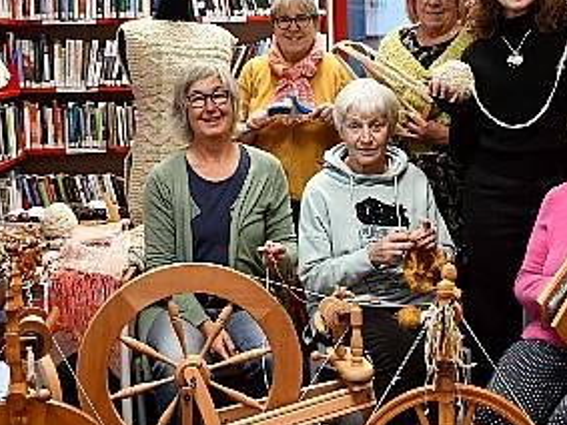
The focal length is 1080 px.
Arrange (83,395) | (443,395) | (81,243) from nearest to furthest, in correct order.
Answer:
(443,395) → (83,395) → (81,243)

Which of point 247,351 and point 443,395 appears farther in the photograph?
point 247,351

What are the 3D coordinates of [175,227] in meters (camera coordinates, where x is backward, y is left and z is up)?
(-2.95, 0.29, -0.04)

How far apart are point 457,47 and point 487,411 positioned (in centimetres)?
117

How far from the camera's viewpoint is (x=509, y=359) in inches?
103

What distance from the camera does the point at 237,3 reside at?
6002 millimetres

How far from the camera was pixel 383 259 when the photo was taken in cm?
273

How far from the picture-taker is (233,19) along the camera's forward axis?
598 centimetres

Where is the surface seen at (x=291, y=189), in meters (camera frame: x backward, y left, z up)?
(-3.37, -0.03, 0.07)

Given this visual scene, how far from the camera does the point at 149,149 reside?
368 centimetres

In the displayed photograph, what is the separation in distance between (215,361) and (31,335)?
74 cm

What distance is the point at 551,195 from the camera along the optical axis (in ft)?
8.73

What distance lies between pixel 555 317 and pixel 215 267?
2.58 feet

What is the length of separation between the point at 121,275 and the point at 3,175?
3.07 meters

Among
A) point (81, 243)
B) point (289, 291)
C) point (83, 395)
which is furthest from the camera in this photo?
point (81, 243)

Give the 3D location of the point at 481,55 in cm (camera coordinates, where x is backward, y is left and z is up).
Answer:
(-298, -56, 44)

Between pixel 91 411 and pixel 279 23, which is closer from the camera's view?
pixel 91 411

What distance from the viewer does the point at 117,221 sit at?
4.06 meters

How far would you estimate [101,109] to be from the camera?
6.13 metres

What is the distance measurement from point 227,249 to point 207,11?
10.7 ft

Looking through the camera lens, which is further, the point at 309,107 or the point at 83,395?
the point at 309,107

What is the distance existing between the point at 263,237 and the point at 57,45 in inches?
139

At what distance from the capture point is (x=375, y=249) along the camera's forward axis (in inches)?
108
